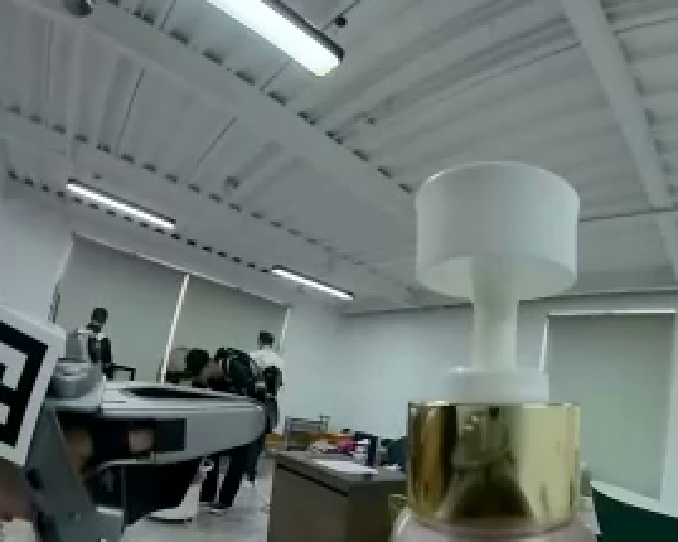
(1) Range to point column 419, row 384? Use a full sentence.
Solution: Along the camera's viewing axis, point column 419, row 384 is 5.21 meters out.
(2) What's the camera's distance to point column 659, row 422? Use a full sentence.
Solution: Measured from the camera, point column 659, row 422 is 2.51 meters away.
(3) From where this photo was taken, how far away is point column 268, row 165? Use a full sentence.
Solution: Point column 268, row 165 has a depth from the camera of 3.48 meters.
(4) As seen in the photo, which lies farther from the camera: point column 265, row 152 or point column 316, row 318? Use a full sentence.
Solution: Between point column 265, row 152 and point column 316, row 318, the object deeper in the scene is point column 316, row 318.
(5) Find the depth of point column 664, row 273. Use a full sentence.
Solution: In this image, the depth of point column 664, row 273 is roughly 2.80 meters.
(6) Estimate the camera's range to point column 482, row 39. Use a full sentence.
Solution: The distance from the camera to point column 482, row 39 is 1.75 meters.
